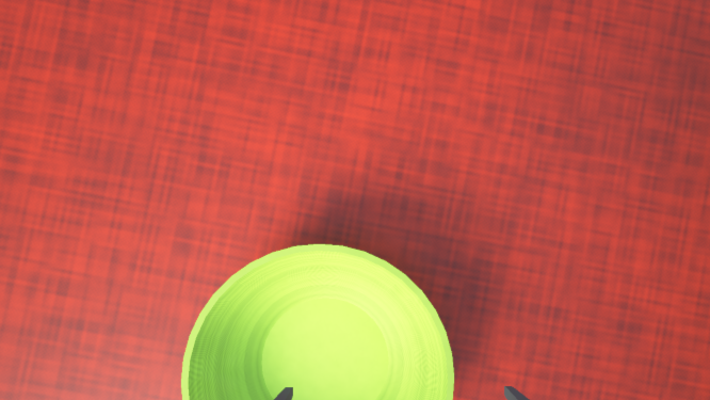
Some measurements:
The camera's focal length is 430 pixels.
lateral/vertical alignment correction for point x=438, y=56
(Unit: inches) 1.0in right / 6.2in up.
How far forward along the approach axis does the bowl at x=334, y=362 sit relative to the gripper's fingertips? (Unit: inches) 2.6in.
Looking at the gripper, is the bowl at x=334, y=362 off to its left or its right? Left.
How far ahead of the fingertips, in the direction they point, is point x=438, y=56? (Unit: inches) 2.7in.
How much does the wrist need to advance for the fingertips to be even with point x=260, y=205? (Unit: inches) 2.7in.
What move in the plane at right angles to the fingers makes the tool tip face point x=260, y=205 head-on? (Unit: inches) 2.7in left / 2.9in up.
